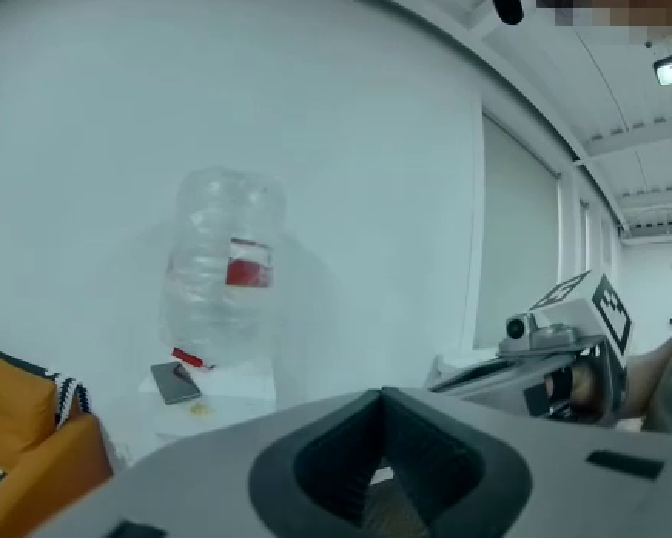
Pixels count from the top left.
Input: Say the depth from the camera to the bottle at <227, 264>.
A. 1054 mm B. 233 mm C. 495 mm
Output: C
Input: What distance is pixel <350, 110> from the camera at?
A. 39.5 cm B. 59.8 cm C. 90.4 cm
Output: C
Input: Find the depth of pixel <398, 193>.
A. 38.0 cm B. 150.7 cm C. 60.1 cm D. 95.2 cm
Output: D
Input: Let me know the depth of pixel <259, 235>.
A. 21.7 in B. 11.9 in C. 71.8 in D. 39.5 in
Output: A
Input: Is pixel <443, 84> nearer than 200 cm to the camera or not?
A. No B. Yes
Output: B
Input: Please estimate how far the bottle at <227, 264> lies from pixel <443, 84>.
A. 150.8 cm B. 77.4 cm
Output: A
